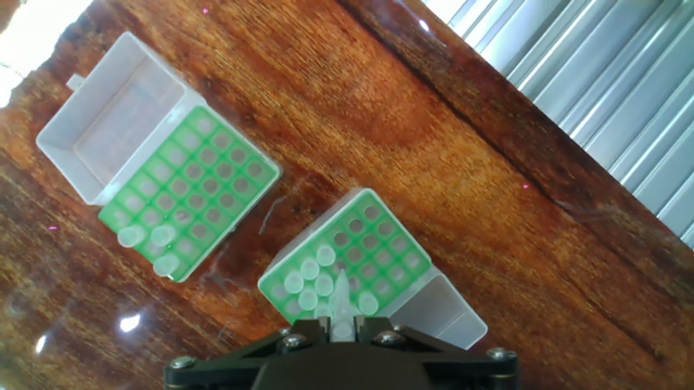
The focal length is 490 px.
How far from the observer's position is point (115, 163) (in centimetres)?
45.9

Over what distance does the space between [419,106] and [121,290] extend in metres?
0.375

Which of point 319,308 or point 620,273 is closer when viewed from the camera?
point 319,308

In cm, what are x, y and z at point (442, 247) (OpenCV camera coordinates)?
(10.3, 6.3, 54.3)

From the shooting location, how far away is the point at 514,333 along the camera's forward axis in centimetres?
55.5

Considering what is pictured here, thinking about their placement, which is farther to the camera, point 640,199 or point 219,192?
point 640,199

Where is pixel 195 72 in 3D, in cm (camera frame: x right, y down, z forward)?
(-16.2, -12.5, 51.6)

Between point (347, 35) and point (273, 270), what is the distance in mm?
267

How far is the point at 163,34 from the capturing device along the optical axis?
51.1 cm

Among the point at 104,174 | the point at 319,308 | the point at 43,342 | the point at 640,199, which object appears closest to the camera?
the point at 319,308

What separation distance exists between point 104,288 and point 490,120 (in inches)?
17.83

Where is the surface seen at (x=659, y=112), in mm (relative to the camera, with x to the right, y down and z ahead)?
(348, -88, 553)

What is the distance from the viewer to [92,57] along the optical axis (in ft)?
1.667

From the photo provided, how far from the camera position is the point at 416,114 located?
20.97 inches

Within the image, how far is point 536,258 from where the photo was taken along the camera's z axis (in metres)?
0.551

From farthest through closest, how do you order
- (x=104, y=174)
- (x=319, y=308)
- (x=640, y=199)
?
(x=640, y=199), (x=104, y=174), (x=319, y=308)

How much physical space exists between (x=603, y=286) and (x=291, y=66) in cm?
42.6

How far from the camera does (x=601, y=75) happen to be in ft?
1.791

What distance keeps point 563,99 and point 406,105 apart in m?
0.176

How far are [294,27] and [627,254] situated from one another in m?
0.448

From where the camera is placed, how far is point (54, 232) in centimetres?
51.6

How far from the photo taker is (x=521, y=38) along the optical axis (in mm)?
538

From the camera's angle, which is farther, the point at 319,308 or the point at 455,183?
the point at 455,183
